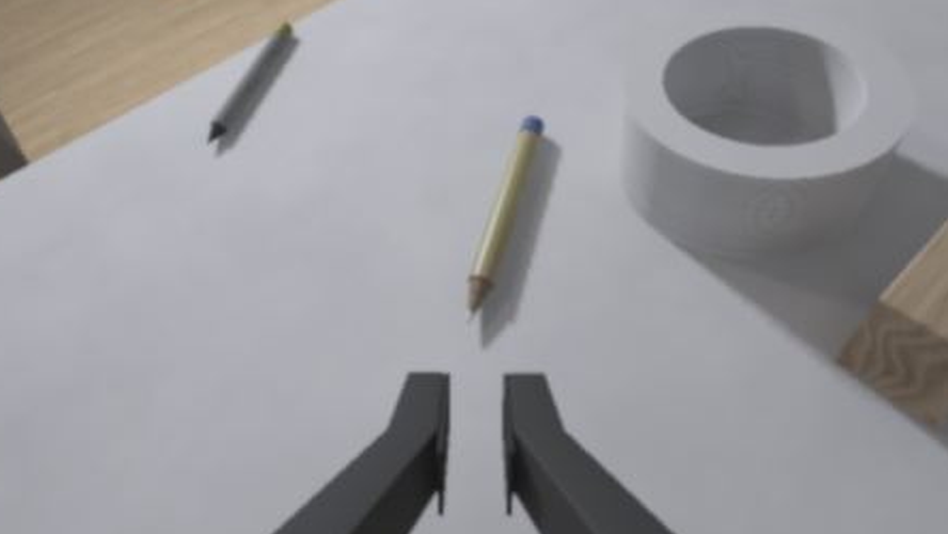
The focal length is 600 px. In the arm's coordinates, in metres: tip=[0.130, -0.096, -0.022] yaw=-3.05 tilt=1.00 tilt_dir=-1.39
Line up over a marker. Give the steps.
Marker: pixel (502, 214)
Spot straight below the gripper: (500, 479)
Gap right in the picture ~ 0.004 m
Gap up in the picture ~ 0.109 m
Picture right, in the arm's axes = (cos(yaw), sin(yaw)) = (cos(-3.05), sin(-3.05)) = (-0.996, -0.091)
Picture up, in the arm's axes = (-sin(yaw), cos(yaw)) = (0.091, -0.996)
Move = gap right * picture right + gap up * picture up = 0.004 * (-0.996, -0.091) + 0.109 * (0.091, -0.996) = (0.006, -0.109) m
Target = tip + move = (0.130, -0.096) + (0.006, -0.109) = (0.136, -0.205) m
Distance to move = sqrt(0.006**2 + (-0.109)**2) = 0.109 m
Lined up before moving (within 0.02 m)? 0.109 >= 0.02, so no
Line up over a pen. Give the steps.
Pen: pixel (248, 82)
Spot straight below the gripper: (500, 479)
Gap right in the picture ~ -0.144 m
Gap up in the picture ~ 0.229 m
Picture right, in the arm's axes = (cos(yaw), sin(yaw)) = (cos(-3.05), sin(-3.05)) = (-0.996, -0.091)
Picture up, in the arm's axes = (-sin(yaw), cos(yaw)) = (0.091, -0.996)
Move = gap right * picture right + gap up * picture up = -0.144 * (-0.996, -0.091) + 0.229 * (0.091, -0.996) = (0.164, -0.215) m
Target = tip + move = (0.130, -0.096) + (0.164, -0.215) = (0.294, -0.311) m
Distance to move = sqrt(0.164**2 + (-0.215)**2) = 0.270 m
Lined up before moving (within 0.02 m)? 0.270 >= 0.02, so no
